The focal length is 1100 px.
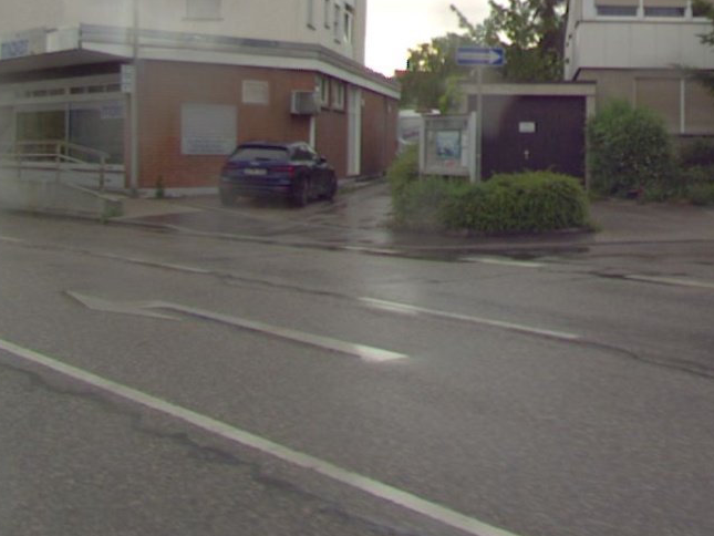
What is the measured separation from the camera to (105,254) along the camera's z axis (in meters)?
16.1

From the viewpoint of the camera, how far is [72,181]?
31.0 meters

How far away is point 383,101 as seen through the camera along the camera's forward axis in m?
44.8

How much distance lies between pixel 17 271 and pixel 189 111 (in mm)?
15721

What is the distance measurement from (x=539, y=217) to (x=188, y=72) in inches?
527

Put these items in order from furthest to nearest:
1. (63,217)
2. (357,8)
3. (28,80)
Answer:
(357,8), (28,80), (63,217)

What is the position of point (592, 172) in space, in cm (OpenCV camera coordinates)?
(524, -203, 2436)

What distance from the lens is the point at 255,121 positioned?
29760mm

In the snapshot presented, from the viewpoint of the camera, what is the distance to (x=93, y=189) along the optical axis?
1181 inches

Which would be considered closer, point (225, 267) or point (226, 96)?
point (225, 267)

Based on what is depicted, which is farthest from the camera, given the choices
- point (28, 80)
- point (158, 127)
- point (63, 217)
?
point (28, 80)

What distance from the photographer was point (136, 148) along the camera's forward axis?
91.2ft

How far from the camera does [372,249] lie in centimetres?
1733

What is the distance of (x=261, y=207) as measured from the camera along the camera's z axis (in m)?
26.1

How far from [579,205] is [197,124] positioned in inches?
531

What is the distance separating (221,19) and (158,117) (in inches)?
414

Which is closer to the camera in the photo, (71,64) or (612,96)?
(612,96)

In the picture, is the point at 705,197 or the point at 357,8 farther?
the point at 357,8

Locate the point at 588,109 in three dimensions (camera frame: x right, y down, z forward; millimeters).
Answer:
(5317, -3517, 25029)

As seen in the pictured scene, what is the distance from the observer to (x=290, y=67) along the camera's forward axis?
30089mm

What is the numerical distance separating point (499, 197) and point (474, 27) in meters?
13.9

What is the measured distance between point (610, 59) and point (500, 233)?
33.3 ft

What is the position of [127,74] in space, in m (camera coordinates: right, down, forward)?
(-5.26, -4.45, 27.22)
